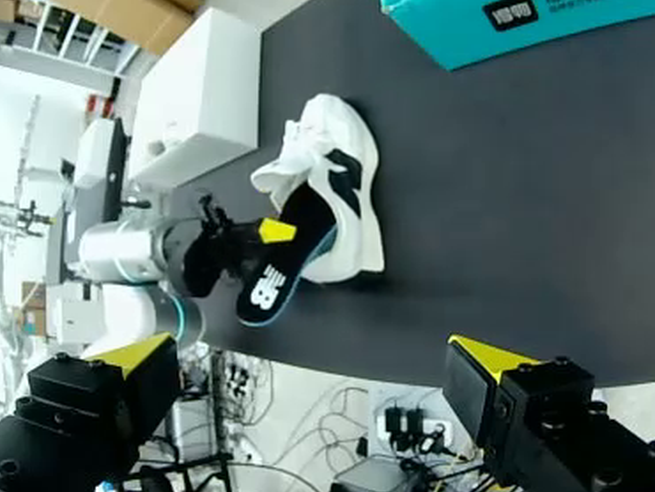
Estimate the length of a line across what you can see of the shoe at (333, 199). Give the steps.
True size ≈ 24.1 cm
Opposite edges: (293, 122), (371, 271)
Size in pixels = √((371 - 293)² + (271 - 122)²) = 168 px
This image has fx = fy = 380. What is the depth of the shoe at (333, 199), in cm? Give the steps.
Distance = focal length × true size / size in pixels = 380 × 24.1 / 168 = 54.5 cm
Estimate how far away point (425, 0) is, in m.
0.332
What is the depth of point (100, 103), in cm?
479.4
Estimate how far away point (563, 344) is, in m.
0.322
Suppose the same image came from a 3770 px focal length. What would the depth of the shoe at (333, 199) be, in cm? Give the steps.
Distance = focal length × true size / size in pixels = 3770 × 24.1 / 168 = 540.8 cm
